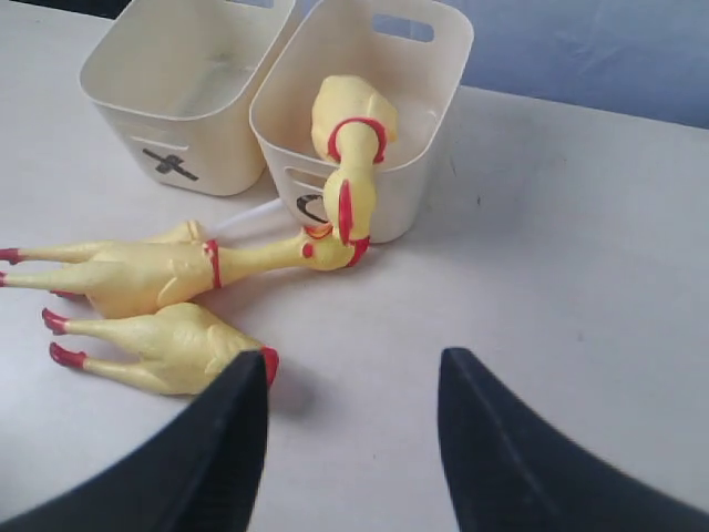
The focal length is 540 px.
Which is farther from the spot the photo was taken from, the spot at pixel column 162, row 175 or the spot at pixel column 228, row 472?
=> the spot at pixel column 162, row 175
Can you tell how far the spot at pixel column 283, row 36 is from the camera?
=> roughly 22.9 inches
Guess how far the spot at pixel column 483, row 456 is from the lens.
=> roughly 3.4 inches
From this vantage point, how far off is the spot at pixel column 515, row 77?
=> roughly 33.5 inches
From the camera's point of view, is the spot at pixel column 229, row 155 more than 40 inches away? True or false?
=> false
